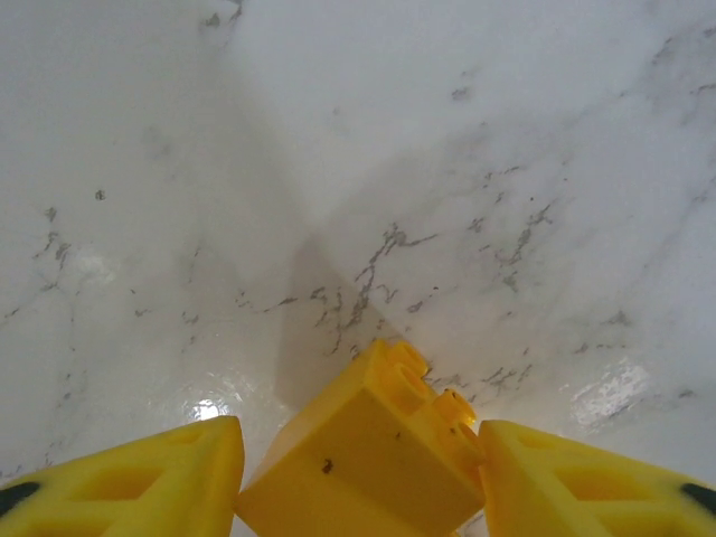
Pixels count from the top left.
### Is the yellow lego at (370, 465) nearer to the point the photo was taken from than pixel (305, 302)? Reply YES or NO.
YES

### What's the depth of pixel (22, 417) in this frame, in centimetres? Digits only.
12.7

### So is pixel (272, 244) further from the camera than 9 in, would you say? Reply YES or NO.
NO

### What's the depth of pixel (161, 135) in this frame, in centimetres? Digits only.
11.1

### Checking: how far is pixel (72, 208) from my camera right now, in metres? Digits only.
0.117

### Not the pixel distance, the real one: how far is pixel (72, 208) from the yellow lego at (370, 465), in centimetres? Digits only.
10.2

